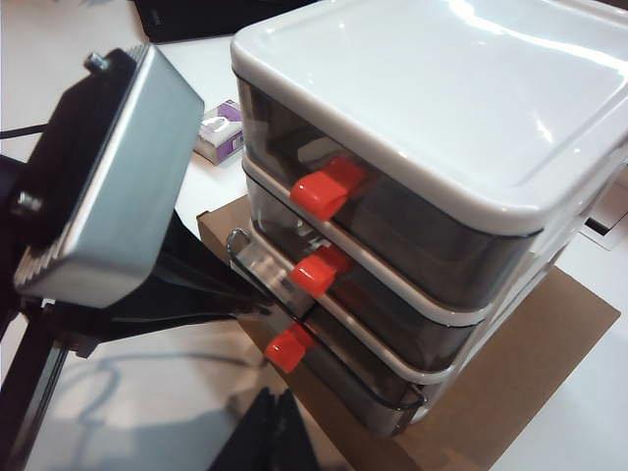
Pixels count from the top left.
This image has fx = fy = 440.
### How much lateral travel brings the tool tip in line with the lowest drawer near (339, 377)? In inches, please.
right: 0.7 in

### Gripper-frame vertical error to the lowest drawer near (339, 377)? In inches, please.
down: 3.6 in

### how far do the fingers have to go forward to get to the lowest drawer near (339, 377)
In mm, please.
88 mm

